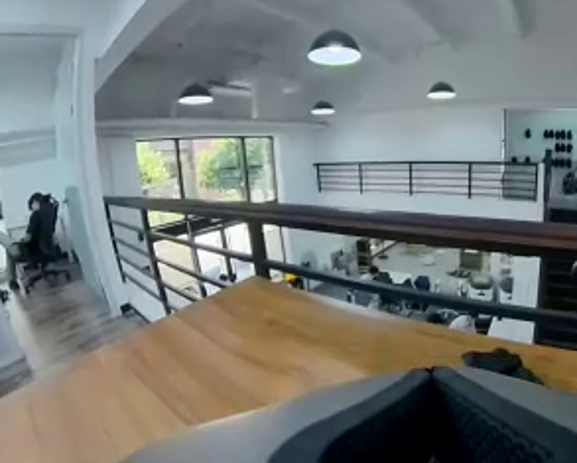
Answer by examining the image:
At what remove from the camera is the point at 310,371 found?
0.581 meters

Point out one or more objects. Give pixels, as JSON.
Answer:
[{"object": "umbrella", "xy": [501, 367]}]

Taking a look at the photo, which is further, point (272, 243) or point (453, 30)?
point (272, 243)

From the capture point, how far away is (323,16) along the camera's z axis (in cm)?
436.0

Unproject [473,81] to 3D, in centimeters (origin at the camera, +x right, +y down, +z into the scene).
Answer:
(378.4, -343.7, 522.2)

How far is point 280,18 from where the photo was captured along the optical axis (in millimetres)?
4419

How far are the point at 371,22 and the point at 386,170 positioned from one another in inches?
147.75

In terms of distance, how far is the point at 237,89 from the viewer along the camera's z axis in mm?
5399

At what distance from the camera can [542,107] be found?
171.35 inches

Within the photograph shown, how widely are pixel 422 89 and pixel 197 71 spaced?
4813mm

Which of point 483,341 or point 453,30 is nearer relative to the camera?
point 483,341

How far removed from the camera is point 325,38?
8.538 ft

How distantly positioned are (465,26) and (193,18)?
4.708 m

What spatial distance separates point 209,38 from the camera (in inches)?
187.50

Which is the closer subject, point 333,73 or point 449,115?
point 449,115

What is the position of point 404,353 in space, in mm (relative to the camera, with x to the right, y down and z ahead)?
(225, 260, 563)

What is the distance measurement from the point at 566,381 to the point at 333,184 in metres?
8.432

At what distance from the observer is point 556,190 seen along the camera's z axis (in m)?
4.987
